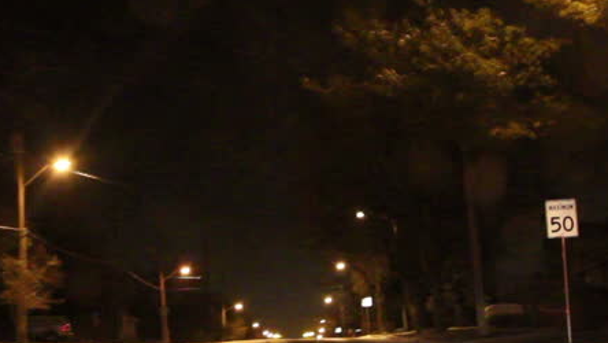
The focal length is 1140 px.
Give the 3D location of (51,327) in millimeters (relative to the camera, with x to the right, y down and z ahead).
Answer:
(-15594, 9594, 69690)

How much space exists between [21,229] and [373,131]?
16.0 metres

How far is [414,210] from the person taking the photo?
47.5 m

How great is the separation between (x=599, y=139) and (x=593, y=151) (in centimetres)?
97

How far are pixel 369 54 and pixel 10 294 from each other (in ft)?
85.4

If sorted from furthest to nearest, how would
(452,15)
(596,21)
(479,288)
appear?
(479,288)
(452,15)
(596,21)

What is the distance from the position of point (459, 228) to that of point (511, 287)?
15.0 meters

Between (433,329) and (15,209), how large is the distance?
2000 centimetres

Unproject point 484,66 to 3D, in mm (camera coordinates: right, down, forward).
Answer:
(3559, -2073, 22559)

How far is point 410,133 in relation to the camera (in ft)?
108

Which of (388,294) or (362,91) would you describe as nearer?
(362,91)

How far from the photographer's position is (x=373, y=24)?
83.0 feet

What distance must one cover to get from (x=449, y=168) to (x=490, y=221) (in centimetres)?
502

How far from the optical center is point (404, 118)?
27518 millimetres

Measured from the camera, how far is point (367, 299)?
70.9 meters

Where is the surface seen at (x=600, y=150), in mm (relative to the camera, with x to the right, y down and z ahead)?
(6337, -455, 24490)

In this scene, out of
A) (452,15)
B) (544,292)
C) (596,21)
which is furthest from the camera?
(544,292)

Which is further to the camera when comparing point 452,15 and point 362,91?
point 362,91

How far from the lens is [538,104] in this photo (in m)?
23.0

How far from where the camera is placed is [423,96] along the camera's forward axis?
24643 millimetres

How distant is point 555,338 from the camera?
3130cm

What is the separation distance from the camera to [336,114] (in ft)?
124

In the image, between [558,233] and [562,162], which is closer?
[558,233]
